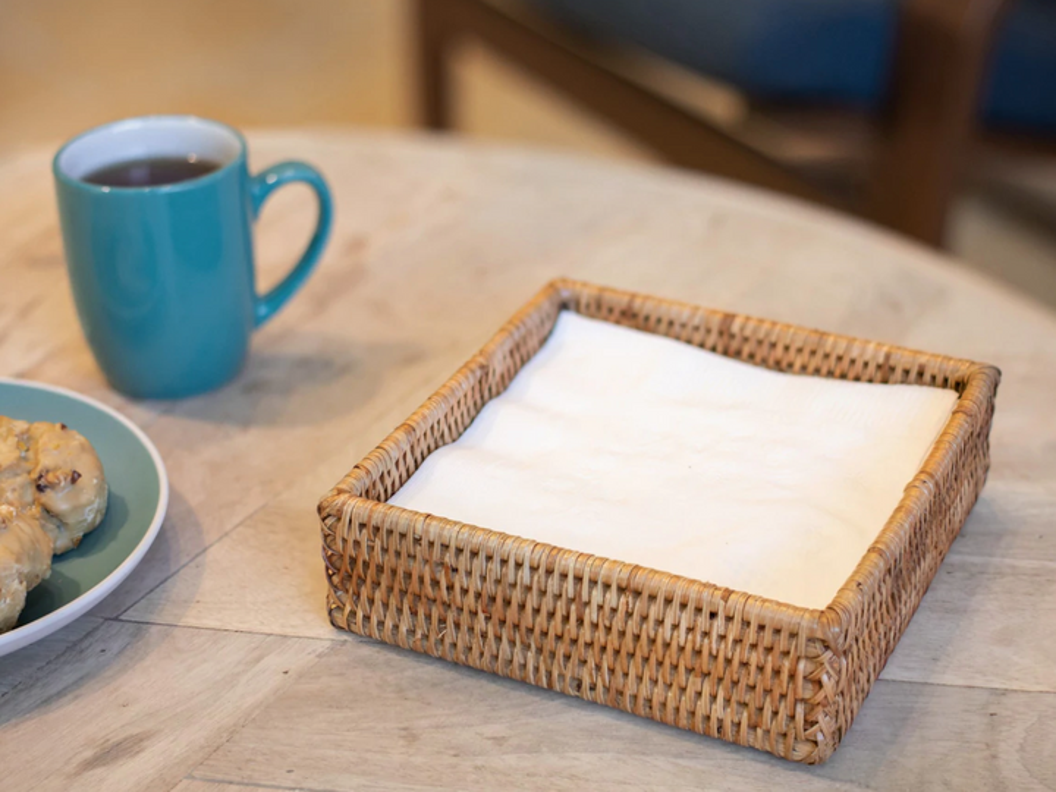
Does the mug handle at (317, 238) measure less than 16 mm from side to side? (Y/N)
N
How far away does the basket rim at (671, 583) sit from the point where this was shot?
574 mm
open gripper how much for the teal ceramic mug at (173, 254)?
110 mm
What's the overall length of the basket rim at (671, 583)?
193 mm
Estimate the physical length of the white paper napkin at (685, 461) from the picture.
168 mm
